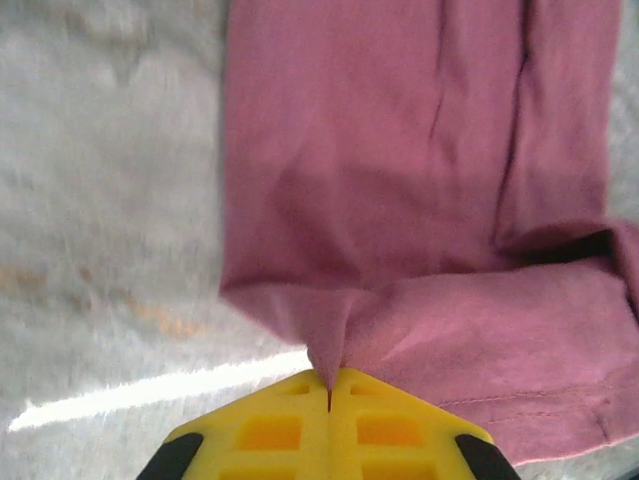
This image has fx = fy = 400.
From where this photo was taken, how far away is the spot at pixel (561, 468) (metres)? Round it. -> 0.27 m
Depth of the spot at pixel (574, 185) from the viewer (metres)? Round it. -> 0.21 m
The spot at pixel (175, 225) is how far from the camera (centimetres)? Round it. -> 14 cm
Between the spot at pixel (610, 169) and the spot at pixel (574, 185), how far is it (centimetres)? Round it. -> 8 cm
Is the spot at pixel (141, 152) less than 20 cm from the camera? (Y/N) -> Y
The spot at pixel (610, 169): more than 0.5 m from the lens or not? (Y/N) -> N
